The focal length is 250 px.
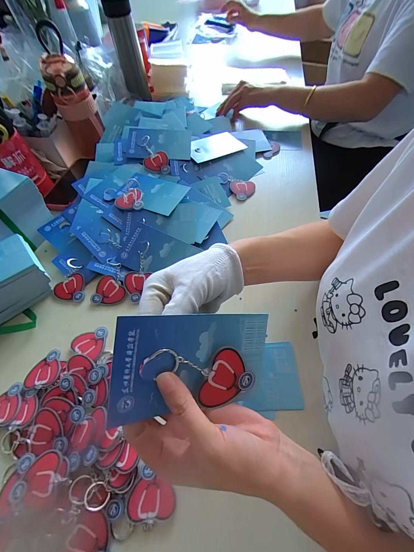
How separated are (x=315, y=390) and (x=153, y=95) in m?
0.958

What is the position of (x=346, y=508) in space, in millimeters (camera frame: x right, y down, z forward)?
(107, 177, 187)

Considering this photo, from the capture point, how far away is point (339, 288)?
24.3cm

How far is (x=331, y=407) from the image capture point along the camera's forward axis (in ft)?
0.854

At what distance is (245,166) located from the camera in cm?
56.4

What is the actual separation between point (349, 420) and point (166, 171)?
0.513 meters

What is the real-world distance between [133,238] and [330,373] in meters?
0.355

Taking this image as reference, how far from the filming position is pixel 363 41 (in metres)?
0.647

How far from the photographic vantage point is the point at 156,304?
21.8cm

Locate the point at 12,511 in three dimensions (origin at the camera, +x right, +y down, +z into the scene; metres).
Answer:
(-0.199, 0.242, 0.261)

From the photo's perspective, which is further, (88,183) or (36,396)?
(88,183)

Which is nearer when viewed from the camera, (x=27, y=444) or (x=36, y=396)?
(x=27, y=444)

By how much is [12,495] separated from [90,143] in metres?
0.663

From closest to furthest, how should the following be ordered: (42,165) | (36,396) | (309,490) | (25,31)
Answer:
(309,490) < (36,396) < (42,165) < (25,31)

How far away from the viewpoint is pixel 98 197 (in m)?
0.499

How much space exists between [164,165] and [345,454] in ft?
1.808

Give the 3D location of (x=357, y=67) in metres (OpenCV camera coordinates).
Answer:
(0.422, -0.583, 0.702)

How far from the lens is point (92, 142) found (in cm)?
62.4

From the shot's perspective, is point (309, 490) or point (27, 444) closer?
point (309, 490)

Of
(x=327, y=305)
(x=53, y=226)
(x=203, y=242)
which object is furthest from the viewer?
(x=53, y=226)

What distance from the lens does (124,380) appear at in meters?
0.175

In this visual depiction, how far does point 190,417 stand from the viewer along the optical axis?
17.5cm

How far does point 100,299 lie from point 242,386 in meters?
0.282
